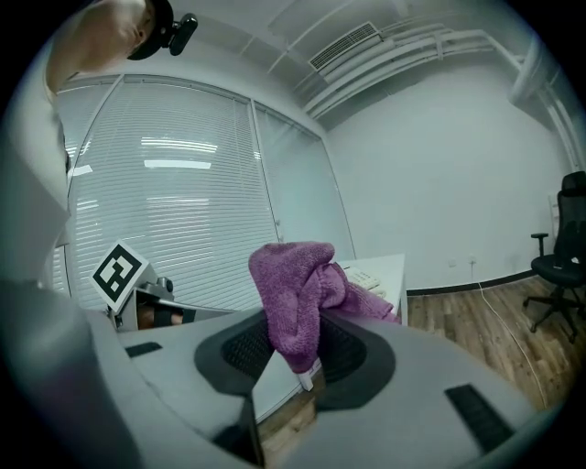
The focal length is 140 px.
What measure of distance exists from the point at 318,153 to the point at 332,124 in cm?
66.5

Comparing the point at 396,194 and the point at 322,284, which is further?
the point at 396,194

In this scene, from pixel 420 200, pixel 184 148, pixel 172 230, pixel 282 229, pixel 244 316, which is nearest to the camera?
pixel 244 316

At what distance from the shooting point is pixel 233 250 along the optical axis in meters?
0.676

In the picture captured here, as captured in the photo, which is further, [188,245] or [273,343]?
[188,245]

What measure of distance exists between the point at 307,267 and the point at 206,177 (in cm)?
78.9

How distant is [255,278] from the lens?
10.1 centimetres

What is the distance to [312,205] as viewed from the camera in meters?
1.250

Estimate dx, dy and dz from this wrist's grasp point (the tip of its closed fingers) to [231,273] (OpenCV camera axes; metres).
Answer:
(-0.312, 0.135, 0.536)

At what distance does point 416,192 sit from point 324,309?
177.7cm

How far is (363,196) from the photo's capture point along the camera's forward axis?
5.064 feet

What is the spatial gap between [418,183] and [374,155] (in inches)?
24.35

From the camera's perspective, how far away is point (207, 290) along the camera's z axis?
546 millimetres

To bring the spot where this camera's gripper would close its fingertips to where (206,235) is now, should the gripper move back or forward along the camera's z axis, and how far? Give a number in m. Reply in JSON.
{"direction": "forward", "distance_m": 0.486}

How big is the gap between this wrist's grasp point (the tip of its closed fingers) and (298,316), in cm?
2.5

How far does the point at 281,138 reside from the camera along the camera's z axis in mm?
1146

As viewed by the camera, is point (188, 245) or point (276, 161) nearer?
point (188, 245)

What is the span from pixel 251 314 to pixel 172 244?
64.3 centimetres

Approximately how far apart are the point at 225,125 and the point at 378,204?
1660 millimetres

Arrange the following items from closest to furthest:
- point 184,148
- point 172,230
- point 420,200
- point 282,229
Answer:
point 172,230 → point 184,148 → point 282,229 → point 420,200

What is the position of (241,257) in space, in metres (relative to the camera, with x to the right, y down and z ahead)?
(-0.283, 0.116, 0.696)

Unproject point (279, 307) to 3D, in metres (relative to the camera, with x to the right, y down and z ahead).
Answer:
(-0.010, 0.047, 0.084)

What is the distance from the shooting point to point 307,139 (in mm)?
1481

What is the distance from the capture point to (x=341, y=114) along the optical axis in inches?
62.00

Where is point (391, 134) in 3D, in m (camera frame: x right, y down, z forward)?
(1.154, -1.220, 1.235)

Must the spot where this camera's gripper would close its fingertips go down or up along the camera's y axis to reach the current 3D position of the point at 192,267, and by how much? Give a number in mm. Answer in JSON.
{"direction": "down", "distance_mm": 89}

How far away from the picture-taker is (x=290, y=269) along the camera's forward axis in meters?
0.097
